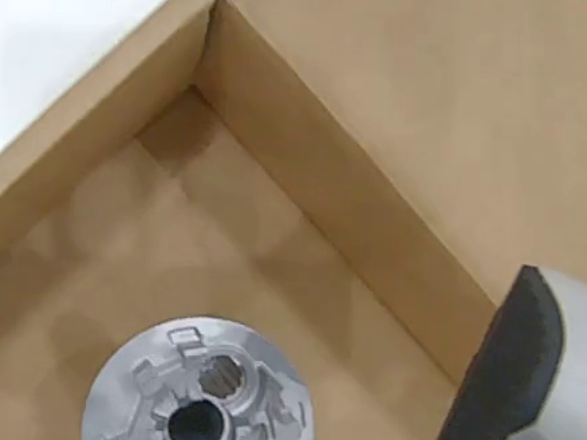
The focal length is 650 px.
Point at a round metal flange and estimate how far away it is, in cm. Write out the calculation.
Pixel: (201, 397)
Opposite edges: (82, 431), (311, 431)
Apparent span = 311 - 82 = 229 px
Actual span ≈ 5.5 cm
Distance from the camera = focal length × actual span / apparent span = 650 × 5.5 / 229 = 15.6 cm
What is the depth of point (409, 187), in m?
0.147
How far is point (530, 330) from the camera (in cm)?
9.4
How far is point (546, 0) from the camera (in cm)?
13.5
